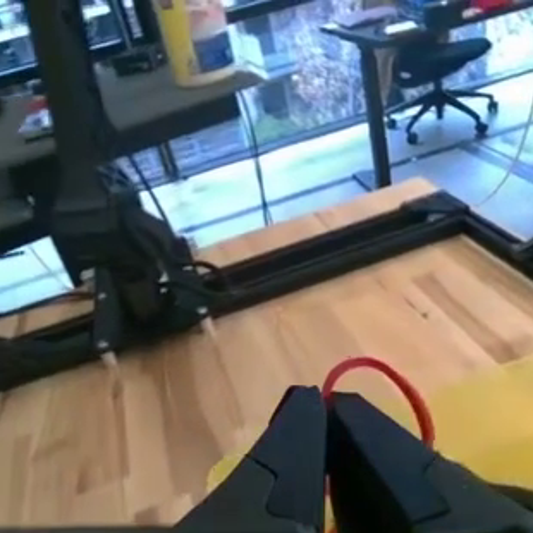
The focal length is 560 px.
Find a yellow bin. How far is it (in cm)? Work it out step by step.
Position in the image: (205, 33)
Opposite edges: (166, 45), (226, 33)
Apparent size = sqrt((226 - 166)^2 + (45 - 33)^2) = 61 px
Real size: about 10.1 cm
Distance = focal length * real size / apparent size = 560 * 10.1 / 61 = 92.7 cm
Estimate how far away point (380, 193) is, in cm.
75.5
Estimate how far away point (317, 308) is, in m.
0.580
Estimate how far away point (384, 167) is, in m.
2.688
